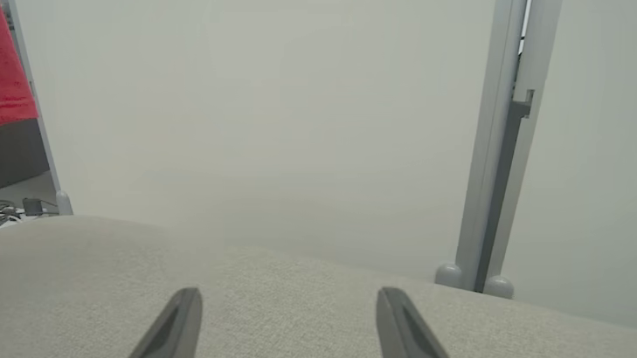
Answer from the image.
If you measured straight from the spot at [557, 190] to the spot at [475, 12] with a ruler, what would you get, in m?
0.251

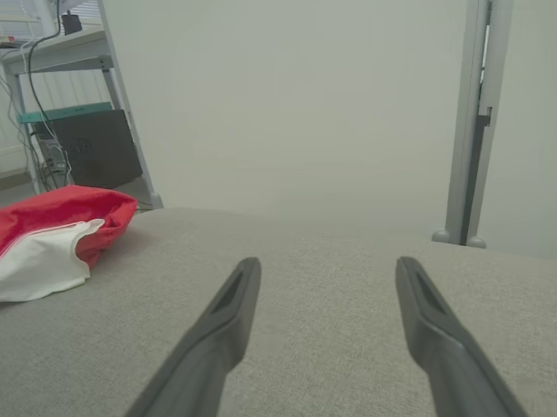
If you measured straight from the spot at [430, 243] to the garment at pixel [26, 247] with a ruler, what would you get, in m?
0.460

